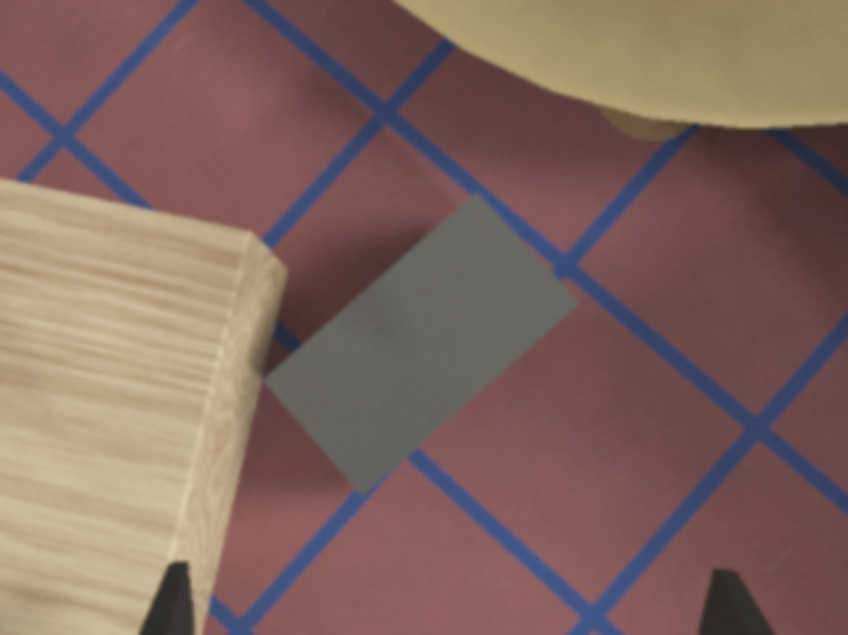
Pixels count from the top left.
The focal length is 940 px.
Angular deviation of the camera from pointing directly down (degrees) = 7 degrees
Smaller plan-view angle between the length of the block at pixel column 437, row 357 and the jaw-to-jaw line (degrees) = 42 degrees
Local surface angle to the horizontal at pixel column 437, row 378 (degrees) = 0 degrees
